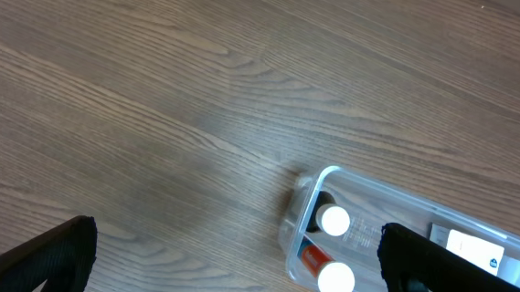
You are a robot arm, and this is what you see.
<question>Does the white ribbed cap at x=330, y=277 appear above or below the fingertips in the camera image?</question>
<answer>below</answer>
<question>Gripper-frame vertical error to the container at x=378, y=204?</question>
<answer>21.3 cm down</answer>
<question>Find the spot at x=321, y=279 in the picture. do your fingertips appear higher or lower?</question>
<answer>higher</answer>
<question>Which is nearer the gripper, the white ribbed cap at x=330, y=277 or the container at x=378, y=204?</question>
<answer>the white ribbed cap</answer>
